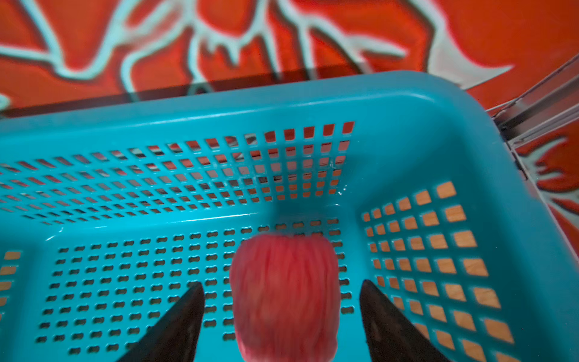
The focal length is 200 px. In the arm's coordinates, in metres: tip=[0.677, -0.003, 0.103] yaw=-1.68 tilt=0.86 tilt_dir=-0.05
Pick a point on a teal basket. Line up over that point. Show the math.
Teal basket: at (374, 162)
Spot straight below the gripper: (285, 290)
Gap right in the picture ≈ 0.059 m
Gap up in the picture ≈ 0.071 m
Picture right, in the arm's axes = (cos(yaw), sin(yaw)) = (cos(-1.68), sin(-1.68)) = (-0.109, -0.994)
Picture up, in the arm's axes = (-sin(yaw), cos(yaw)) = (0.994, -0.109)
Move = gap right × picture right + gap up × picture up = 0.059 × (-0.109, -0.994) + 0.071 × (0.994, -0.109) = (0.064, -0.066) m
Target = tip + move = (0.677, -0.003) + (0.064, -0.066) = (0.741, -0.069) m
Distance to move = √(0.064² + (-0.066)²) = 0.092 m
Lined up before the move (within 0.02 m)? 0.092 ≥ 0.02, so no
